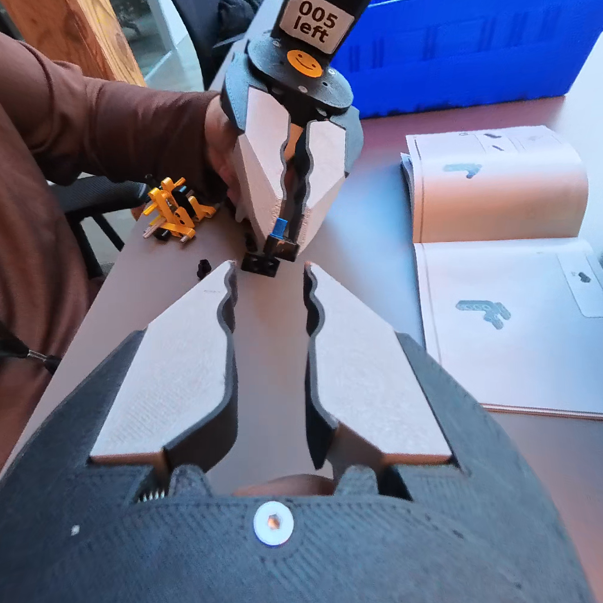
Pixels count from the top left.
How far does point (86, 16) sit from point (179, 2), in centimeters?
43.3 centimeters
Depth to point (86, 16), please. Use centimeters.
71.3 centimeters
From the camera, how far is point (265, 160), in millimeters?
164 millimeters
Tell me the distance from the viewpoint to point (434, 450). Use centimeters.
6.7 centimeters
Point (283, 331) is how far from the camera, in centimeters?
21.9 centimeters
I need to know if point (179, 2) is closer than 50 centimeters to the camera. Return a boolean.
false
